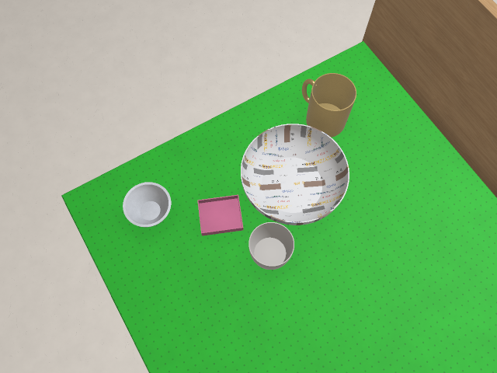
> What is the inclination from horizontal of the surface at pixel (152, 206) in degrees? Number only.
1
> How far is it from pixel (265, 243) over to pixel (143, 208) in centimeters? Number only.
25.3
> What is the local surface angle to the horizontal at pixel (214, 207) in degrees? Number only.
0
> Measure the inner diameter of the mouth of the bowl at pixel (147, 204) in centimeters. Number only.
8.3
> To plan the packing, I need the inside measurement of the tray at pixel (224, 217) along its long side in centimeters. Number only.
7.9
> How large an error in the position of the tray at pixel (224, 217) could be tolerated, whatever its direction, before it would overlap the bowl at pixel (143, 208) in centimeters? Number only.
5.5
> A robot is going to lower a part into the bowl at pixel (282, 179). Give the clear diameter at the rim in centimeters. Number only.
20.5
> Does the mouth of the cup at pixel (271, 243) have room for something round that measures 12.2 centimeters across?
no
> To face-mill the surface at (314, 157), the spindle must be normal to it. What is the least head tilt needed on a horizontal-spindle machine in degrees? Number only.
52
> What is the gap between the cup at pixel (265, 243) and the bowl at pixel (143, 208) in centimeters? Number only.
16.5
